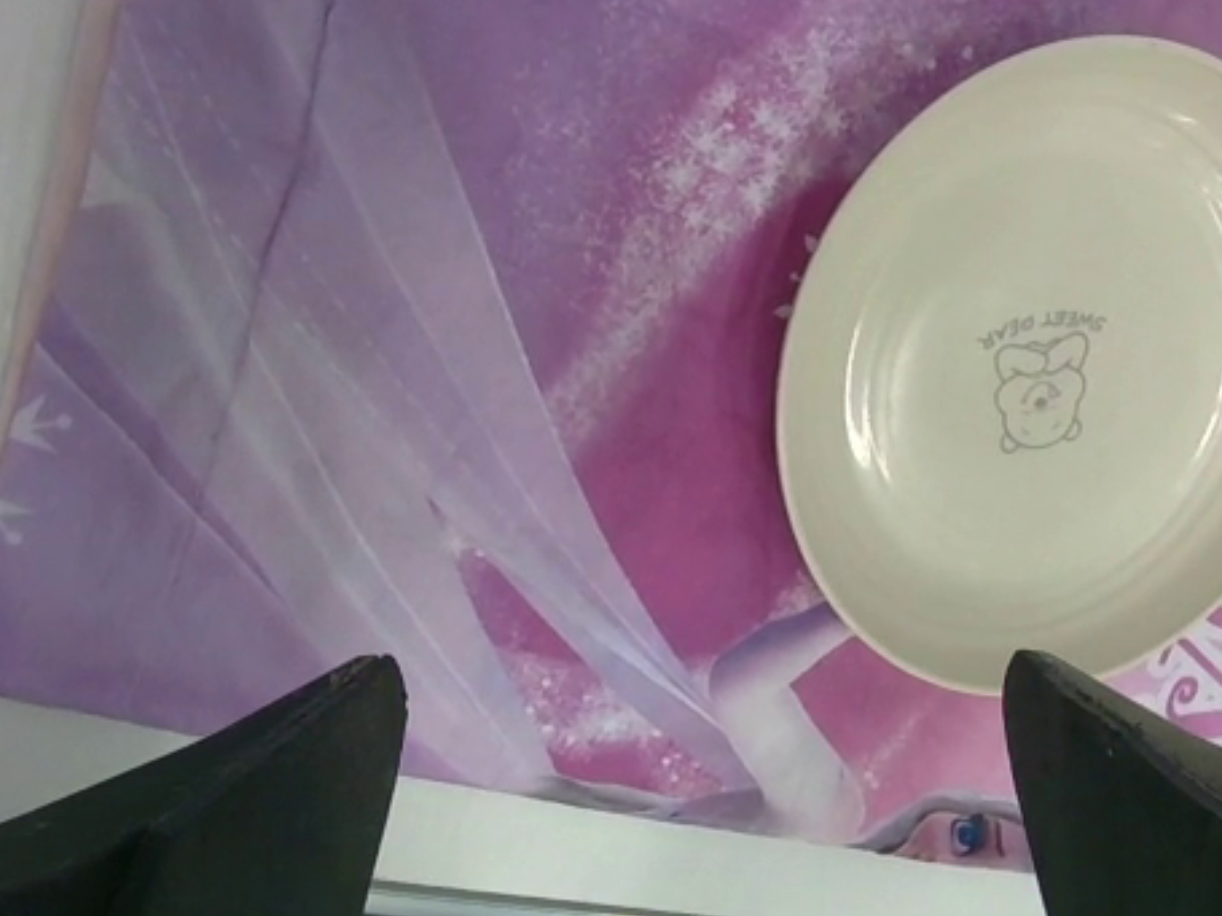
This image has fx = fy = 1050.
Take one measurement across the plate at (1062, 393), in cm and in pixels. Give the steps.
True size: about 19.6 cm
Edge pixels: (910, 667), (1214, 59)
Size in the image = sqrt((1214 - 910)^2 + (667 - 59)^2) = 680 px
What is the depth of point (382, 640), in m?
0.297
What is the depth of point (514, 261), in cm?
27.7
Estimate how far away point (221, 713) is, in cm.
29.1
